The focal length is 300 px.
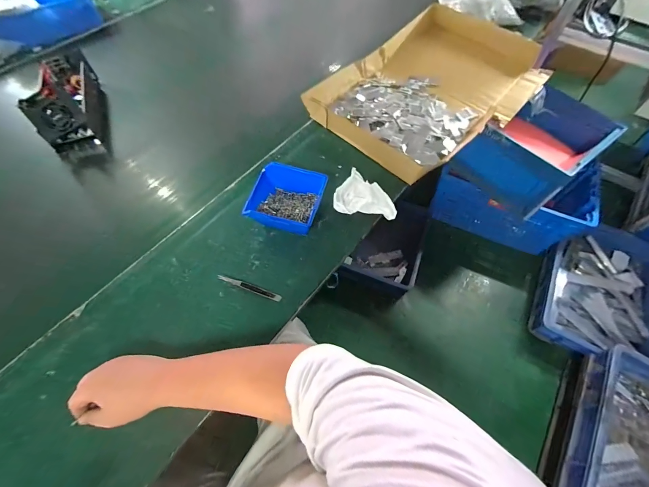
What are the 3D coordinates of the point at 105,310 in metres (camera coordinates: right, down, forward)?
(-0.367, 0.113, 0.499)

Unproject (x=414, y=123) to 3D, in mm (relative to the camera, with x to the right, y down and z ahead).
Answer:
(204, -275, 678)

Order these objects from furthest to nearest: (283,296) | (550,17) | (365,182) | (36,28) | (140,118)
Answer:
(550,17) → (36,28) → (140,118) → (365,182) → (283,296)

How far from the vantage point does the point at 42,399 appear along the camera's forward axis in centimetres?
44.2

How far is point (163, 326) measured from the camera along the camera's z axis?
49.3 cm

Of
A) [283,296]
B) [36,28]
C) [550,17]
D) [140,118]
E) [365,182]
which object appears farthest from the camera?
[550,17]

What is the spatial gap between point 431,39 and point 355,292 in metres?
0.970

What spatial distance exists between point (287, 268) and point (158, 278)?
22.5cm

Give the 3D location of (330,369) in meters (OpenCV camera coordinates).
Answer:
(0.006, 0.141, 0.333)

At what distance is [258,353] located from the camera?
463 mm

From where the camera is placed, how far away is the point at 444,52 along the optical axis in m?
0.817

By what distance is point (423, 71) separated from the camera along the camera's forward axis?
0.836 m

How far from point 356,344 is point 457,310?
460 millimetres

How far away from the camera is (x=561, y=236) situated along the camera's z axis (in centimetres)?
133.8

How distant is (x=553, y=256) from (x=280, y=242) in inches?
51.45

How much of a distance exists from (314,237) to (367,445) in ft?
1.266

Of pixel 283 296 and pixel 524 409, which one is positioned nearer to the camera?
pixel 283 296

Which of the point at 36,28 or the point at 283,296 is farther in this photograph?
the point at 36,28

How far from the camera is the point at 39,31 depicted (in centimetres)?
87.7

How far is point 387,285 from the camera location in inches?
53.18

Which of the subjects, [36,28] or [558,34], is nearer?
[36,28]

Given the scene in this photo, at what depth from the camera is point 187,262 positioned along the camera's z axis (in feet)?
1.772

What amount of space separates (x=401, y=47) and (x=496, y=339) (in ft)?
3.698
